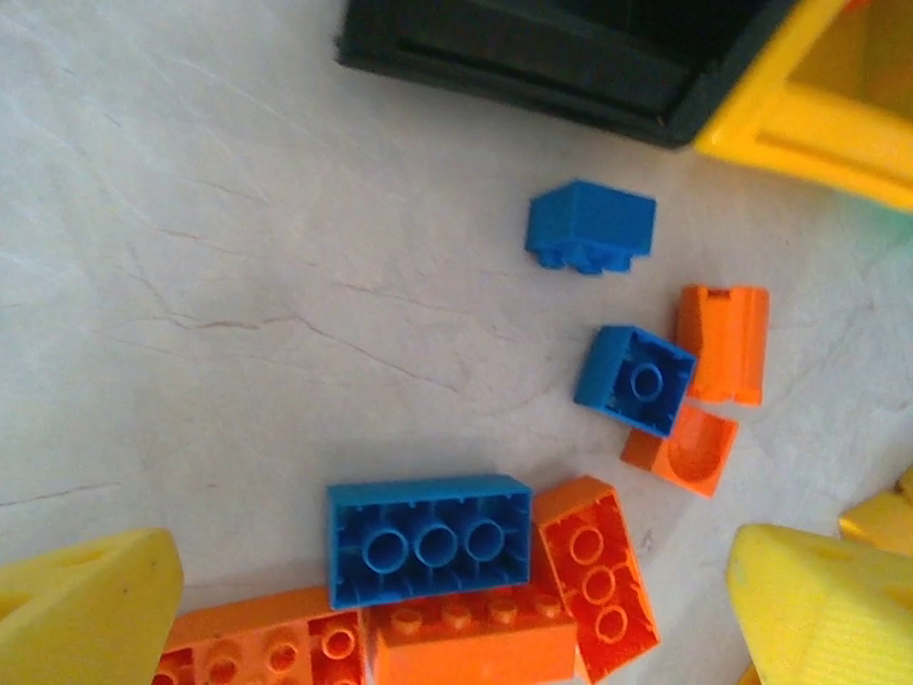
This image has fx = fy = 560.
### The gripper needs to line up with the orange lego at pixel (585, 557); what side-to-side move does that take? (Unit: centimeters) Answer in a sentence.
The lateral move that lines the hand up with the orange lego at pixel (585, 557) is 4.7 centimeters right.

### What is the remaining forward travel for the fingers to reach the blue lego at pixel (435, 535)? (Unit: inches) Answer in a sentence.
Counting only the direction the gripper points, the blue lego at pixel (435, 535) is ahead of the jaw tips by 2.6 inches.

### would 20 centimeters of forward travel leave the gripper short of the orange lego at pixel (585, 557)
no

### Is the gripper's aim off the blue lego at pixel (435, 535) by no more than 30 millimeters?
no

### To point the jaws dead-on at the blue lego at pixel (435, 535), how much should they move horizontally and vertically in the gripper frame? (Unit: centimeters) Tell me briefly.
Move the gripper 0.5 centimeters left and 6.0 centimeters down.

